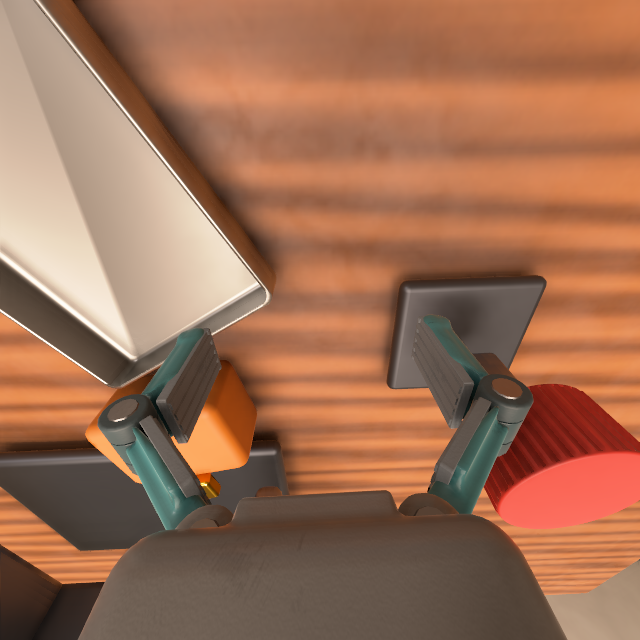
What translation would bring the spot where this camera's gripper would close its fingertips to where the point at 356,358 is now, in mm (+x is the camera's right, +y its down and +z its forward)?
(32, 21, 89)

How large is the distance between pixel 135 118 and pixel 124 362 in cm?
16.5

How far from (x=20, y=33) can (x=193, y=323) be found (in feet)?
0.502

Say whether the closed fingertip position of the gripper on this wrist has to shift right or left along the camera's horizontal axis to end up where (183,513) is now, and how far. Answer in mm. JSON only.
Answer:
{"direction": "left", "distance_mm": 32}

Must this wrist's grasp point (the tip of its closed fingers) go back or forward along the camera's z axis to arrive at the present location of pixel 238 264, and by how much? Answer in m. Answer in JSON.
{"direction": "forward", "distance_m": 0.040}

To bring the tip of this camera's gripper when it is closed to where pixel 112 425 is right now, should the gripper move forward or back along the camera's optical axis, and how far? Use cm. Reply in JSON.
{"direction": "back", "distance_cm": 5.2}

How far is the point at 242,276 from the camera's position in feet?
0.593

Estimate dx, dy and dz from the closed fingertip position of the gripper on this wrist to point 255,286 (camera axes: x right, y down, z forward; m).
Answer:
(-0.040, -0.033, 0.048)

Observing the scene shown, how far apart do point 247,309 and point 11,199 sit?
14.0 cm

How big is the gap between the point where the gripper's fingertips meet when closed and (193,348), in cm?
5.4

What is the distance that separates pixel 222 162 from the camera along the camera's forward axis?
14.9 cm

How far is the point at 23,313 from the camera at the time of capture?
16.7cm

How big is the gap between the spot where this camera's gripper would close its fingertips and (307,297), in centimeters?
6.4

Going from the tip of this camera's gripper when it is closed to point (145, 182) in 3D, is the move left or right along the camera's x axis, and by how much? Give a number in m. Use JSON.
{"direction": "left", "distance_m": 0.092}

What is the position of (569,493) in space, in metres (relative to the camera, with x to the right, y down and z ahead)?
(0.099, 0.069, 0.110)

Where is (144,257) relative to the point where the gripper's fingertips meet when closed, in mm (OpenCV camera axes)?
(-106, -49, 36)

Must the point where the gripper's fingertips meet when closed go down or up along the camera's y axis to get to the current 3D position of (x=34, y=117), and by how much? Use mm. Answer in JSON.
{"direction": "up", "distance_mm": 108}

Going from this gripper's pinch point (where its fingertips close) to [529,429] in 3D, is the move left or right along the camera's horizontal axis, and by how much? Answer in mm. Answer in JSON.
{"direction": "right", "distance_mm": 86}

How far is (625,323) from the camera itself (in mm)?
214

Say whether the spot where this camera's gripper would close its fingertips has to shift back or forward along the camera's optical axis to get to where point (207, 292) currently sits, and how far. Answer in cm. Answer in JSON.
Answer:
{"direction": "forward", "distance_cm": 5.0}
